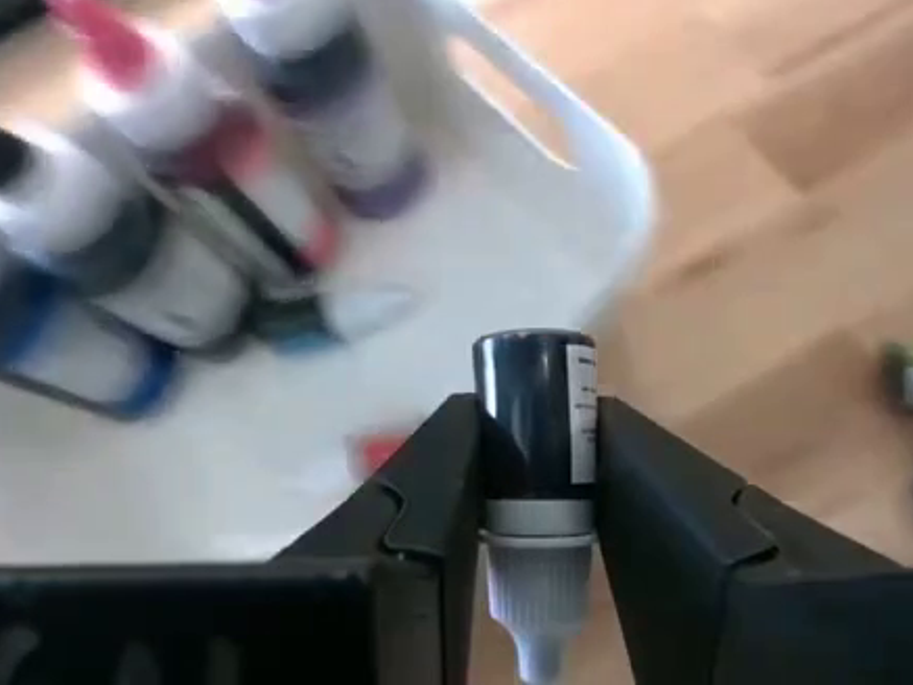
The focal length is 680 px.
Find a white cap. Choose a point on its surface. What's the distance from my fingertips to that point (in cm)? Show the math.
Where the fingertips would meet: at (549, 433), depth ≈ 11.0 cm
White cap: at (537, 562), depth ≈ 8.9 cm
Forward = object depth - fingertip depth = 8.9 - 11.0 = -2.1 cm
Right of the fingertips ≈ -0.3 cm
Down from the fingertips ≈ 1.4 cm
Distance = √(forward² + right² + down²) = √((-2.1)² + (-0.3)² + 1.4²) = 2.5 cm
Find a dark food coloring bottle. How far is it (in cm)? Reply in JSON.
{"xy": [84, 222], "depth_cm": 16.5}
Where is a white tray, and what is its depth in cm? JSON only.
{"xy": [203, 483], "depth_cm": 22.6}
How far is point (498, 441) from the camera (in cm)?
9.3
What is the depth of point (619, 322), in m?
0.22
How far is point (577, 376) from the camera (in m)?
0.10
